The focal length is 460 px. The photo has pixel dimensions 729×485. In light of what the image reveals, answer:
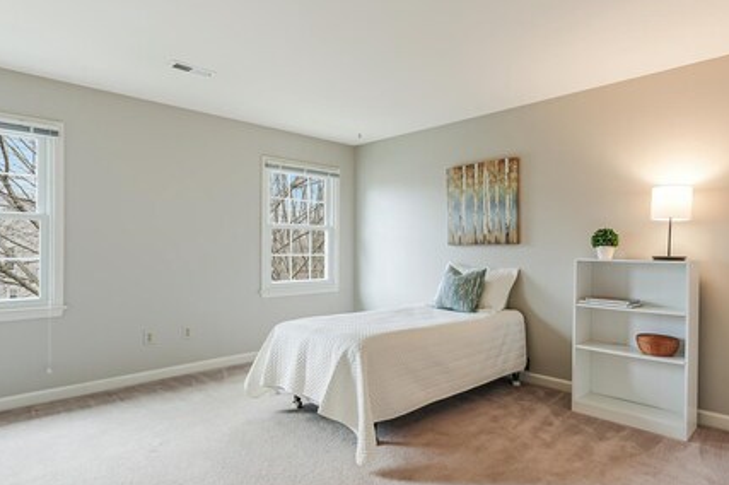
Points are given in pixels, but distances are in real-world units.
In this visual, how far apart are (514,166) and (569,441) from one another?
91.1 inches

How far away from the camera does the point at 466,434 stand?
2.83 m

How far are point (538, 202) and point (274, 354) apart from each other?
2491 mm

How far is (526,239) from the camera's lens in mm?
3968

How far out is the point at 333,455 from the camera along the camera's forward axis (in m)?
2.58

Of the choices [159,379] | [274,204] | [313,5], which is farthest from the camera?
[274,204]

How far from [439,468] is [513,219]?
7.71 ft

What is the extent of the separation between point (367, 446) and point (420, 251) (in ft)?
8.62

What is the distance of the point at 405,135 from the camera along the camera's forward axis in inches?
198

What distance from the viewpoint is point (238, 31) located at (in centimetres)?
282

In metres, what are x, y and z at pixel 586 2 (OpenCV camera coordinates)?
(1.15, -1.23, 2.36)

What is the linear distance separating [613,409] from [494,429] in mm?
867

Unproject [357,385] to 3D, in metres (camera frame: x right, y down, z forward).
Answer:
(-0.03, 0.83, 2.64)

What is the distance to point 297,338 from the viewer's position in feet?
10.2

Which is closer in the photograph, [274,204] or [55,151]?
[55,151]

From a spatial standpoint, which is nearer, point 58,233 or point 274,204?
point 58,233

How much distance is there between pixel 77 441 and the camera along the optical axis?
286 cm

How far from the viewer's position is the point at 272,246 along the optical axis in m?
4.96

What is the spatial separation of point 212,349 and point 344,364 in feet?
7.25

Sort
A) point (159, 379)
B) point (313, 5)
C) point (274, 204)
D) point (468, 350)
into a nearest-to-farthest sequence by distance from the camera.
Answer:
point (313, 5) < point (468, 350) < point (159, 379) < point (274, 204)

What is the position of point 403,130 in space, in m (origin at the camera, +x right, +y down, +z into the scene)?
(0.43, -1.17, 4.91)

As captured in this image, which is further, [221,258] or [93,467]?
[221,258]

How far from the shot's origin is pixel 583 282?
11.0 feet
